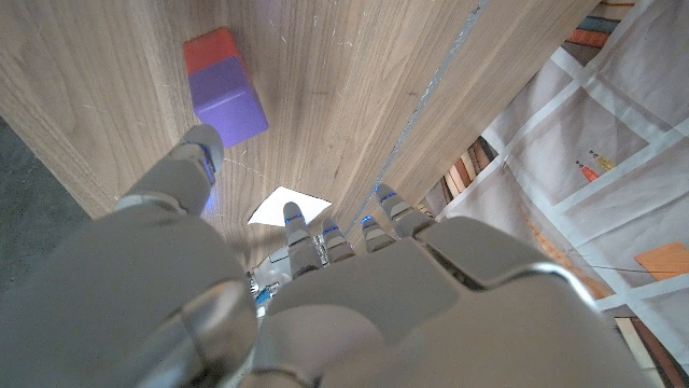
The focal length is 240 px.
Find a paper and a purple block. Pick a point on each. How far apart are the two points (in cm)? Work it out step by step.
Paper: pixel (266, 216), depth ~ 46.5 cm
Purple block: pixel (228, 109), depth ~ 17.5 cm
Offset in the image plane ~ 10.8 cm
Depth offset = 46.5 - 17.5 = 29.0 cm
Total distance = sqrt(offset in the image plane**2 + depth offset**2) = sqrt(10.8**2 + 29.0**2) = 30.9 cm
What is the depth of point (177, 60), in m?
0.213
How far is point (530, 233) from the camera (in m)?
0.524
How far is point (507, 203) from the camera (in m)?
0.559
